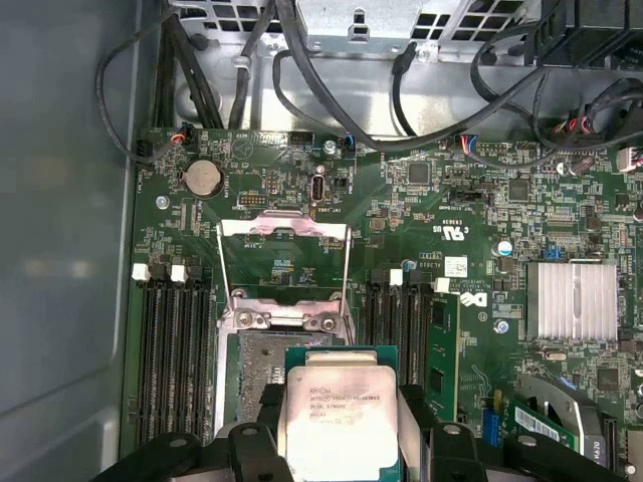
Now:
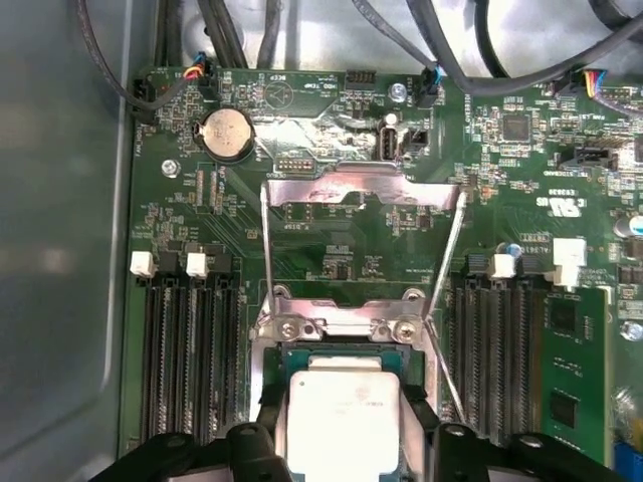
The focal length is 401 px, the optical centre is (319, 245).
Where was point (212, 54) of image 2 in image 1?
[195, 114]
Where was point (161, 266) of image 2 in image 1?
[153, 274]
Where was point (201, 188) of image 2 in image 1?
[184, 217]
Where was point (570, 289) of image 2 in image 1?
[442, 295]
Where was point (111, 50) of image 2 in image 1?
[120, 124]
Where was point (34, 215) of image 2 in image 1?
[70, 242]
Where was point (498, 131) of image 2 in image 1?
[405, 175]
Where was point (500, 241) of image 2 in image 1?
[404, 258]
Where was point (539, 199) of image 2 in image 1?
[434, 227]
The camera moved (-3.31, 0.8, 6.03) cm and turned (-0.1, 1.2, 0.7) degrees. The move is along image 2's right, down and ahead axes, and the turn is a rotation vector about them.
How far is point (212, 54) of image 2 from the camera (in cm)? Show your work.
Match in image 1: (195, 114)
Lens distortion: small
With the camera's turn undone = (195, 114) rotated by (0.1, -1.2, -0.7) degrees = (184, 114)
Shift in y = 114 − 54 = 60 px
Pixels from centre = 114 − 245 = -131 px
Depth = (focal length × move down − pixels from centre × move ahead) / shift = (401 × 0.8 − (-131) × 6.03) / 60 = (320.8 − (-789.93)) / 60 = 1110.73 / 60 = 18.5 cm
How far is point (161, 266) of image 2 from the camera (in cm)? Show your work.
Match in image 1: (153, 274)
Lens distortion: small
With the camera's turn undone = (153, 274) rotated by (0.1, -1.2, -0.7) degrees = (143, 276)
Shift in x = 143 − 161 = -18 px
Pixels from centre = 143 − 319 = -176 px
Depth = (focal length × move right − pixels from centre × move ahead) / shift = (401 × (-3.31) − (-176) × 6.03) / (-18) = (-1327.31 − (-1061.28)) / (-18) = -266.03 / (-18) = 14.8 cm
